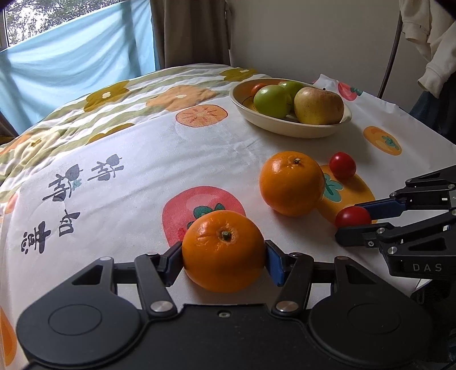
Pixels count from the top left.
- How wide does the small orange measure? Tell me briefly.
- Something like 51 millimeters.
